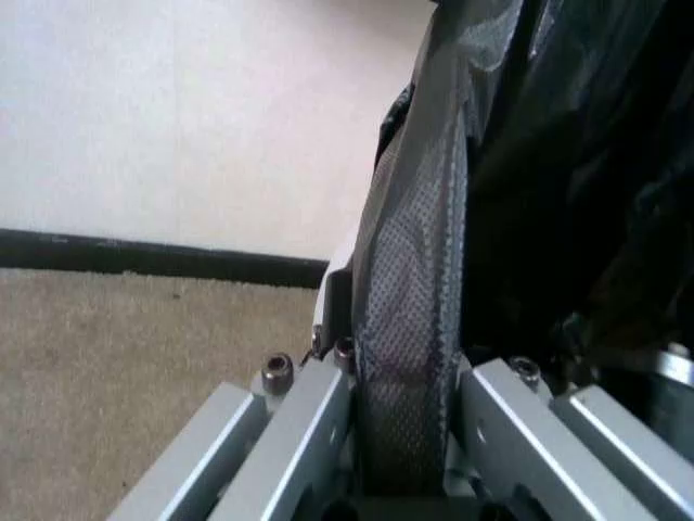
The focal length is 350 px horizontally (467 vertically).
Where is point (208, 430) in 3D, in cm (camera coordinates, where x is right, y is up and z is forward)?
(-2.8, -2.6, 7.3)

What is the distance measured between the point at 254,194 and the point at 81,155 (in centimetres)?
21.5

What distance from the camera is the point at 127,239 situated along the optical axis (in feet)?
1.719

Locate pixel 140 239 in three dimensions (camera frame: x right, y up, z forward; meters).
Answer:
(-0.309, 0.026, 0.528)

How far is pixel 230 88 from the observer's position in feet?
1.389

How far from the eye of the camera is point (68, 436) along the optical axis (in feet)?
1.355

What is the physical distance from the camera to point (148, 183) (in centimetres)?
47.4

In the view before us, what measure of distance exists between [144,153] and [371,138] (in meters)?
0.302

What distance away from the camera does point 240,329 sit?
0.565m

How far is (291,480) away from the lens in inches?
2.45

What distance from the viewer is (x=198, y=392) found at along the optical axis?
491mm

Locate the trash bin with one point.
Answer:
(337, 299)

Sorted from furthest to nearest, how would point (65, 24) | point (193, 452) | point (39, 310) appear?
point (39, 310)
point (65, 24)
point (193, 452)

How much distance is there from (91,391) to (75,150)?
0.751ft

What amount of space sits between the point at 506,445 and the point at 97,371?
1.765 ft

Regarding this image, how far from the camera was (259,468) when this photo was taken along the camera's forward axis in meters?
0.063

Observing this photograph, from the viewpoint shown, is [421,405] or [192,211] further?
[192,211]
